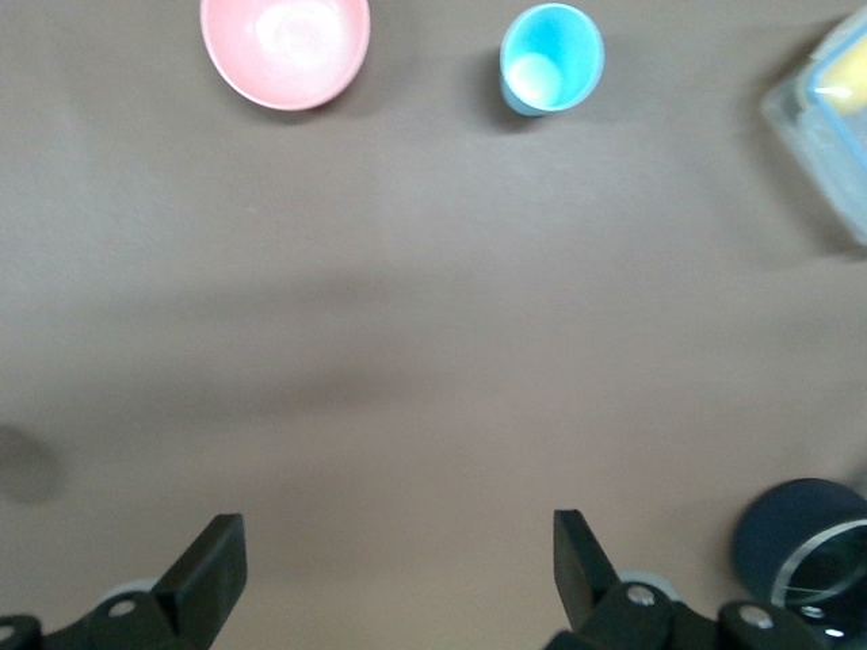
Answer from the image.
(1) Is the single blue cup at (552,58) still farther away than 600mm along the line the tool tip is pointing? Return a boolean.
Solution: false
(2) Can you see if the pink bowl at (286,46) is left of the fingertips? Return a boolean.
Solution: true
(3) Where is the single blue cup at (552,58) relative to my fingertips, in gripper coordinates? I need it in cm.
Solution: It's 12cm right, 26cm up and 33cm forward.
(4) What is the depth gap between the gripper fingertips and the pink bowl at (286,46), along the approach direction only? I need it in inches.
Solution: 13in more.
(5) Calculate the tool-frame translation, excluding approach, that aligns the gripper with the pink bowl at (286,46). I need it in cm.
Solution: Move 12cm left and 27cm up.
